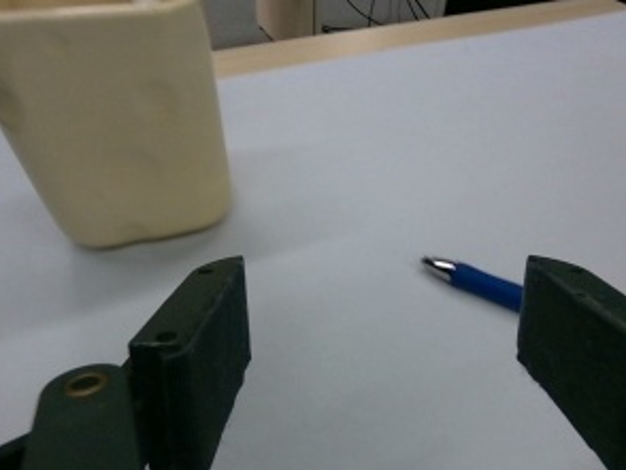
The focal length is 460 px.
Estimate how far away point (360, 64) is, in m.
0.390
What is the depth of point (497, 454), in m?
0.173
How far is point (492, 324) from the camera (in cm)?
21.5
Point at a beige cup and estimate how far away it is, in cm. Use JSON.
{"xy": [92, 69], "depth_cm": 16.2}
